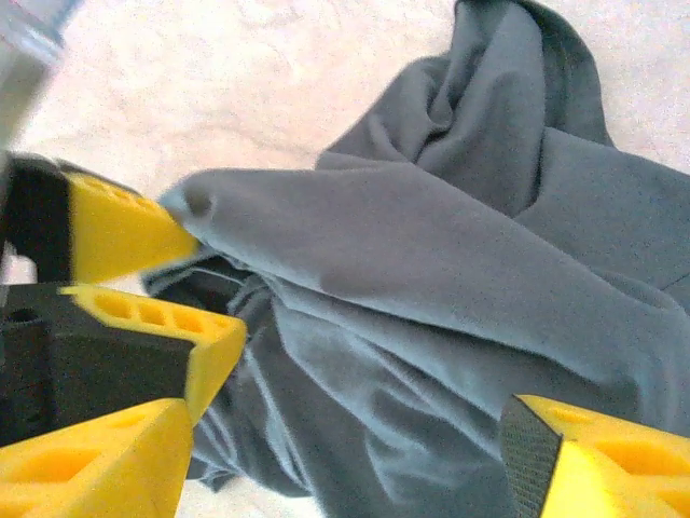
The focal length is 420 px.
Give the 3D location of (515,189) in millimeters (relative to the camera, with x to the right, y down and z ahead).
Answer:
(89, -36, 220)

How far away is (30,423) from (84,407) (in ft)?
0.038

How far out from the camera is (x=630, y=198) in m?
0.206

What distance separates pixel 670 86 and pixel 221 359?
279mm

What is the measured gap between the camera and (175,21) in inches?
16.69

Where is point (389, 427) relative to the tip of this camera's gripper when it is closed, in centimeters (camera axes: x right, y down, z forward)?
(1.7, 3.7, 8.5)

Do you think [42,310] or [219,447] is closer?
[42,310]

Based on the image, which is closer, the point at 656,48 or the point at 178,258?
the point at 178,258

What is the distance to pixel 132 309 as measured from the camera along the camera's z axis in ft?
0.415

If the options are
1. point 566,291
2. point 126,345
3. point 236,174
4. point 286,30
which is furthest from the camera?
point 286,30

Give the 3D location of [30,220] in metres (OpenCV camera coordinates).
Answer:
(-0.129, -0.015, 0.170)

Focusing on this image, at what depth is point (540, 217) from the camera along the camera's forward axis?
0.208 meters

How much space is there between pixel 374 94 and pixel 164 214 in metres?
0.184

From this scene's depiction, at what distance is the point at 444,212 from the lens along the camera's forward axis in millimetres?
179

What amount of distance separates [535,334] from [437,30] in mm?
246

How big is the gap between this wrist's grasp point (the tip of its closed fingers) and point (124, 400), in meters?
0.058

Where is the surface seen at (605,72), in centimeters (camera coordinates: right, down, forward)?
(15.7, -11.2, 25.3)

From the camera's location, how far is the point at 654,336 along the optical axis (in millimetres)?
154

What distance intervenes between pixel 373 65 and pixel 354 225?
0.619ft

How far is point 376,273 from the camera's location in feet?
0.554

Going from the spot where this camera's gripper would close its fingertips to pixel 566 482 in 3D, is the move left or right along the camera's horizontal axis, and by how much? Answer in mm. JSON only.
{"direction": "right", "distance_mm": 36}

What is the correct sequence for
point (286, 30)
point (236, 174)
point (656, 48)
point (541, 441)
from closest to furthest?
point (541, 441) < point (236, 174) < point (656, 48) < point (286, 30)

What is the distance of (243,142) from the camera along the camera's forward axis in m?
0.345

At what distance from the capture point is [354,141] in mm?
263

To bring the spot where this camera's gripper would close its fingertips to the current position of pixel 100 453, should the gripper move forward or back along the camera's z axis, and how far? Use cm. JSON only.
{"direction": "back", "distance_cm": 2.5}

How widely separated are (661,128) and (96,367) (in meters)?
0.289
